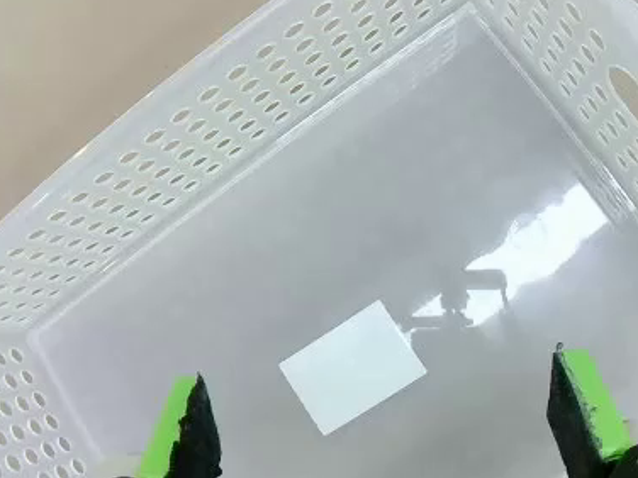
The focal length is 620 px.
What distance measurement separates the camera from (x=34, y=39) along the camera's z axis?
284 mm

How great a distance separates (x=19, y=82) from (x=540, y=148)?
25.2 cm

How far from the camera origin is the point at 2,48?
288mm

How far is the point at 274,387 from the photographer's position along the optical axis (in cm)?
24.9

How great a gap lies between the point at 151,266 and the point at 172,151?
64 mm

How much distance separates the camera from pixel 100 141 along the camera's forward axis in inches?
7.57

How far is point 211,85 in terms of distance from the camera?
0.640 ft

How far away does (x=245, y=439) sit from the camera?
251 mm

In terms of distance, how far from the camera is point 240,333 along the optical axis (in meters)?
0.254

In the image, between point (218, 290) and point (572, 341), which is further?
point (218, 290)

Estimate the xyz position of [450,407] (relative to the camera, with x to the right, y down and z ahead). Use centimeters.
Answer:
(5.1, 6.7, 23.4)

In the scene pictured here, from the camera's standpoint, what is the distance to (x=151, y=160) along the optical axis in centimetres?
21.6

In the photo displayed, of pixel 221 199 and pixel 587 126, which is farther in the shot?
pixel 221 199

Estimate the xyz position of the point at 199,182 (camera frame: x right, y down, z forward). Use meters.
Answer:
(-0.049, -0.023, 0.248)

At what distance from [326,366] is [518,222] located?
0.313 ft

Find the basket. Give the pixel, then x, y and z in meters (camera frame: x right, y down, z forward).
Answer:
(240, 70), at (-0.027, -0.056, 0.201)

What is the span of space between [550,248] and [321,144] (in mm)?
101

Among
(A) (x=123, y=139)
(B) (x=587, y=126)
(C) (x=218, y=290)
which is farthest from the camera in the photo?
(C) (x=218, y=290)
